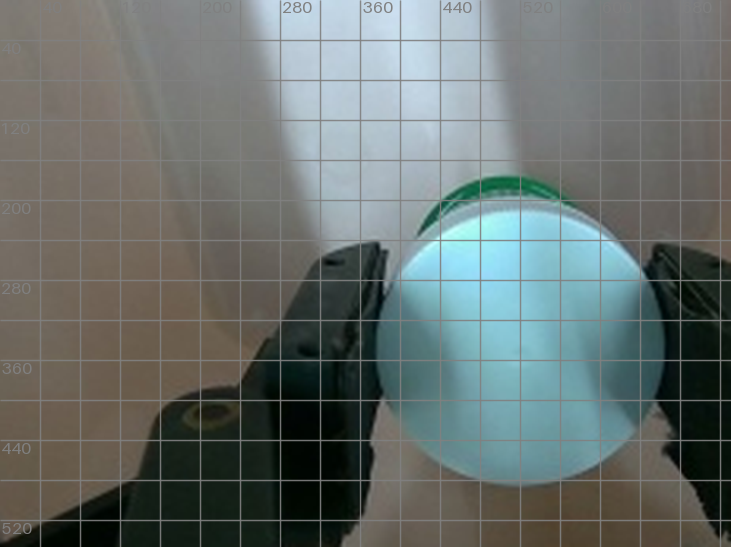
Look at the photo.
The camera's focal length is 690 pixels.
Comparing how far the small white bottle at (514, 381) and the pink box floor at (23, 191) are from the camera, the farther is the pink box floor.
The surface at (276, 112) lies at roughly 17.8cm from the camera.
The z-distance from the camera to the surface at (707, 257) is 8.9cm.
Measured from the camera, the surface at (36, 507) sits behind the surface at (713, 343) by 15.0cm.
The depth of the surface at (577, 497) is 21.0cm.
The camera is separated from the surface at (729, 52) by 16.1cm.
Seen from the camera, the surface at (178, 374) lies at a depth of 20.6cm.
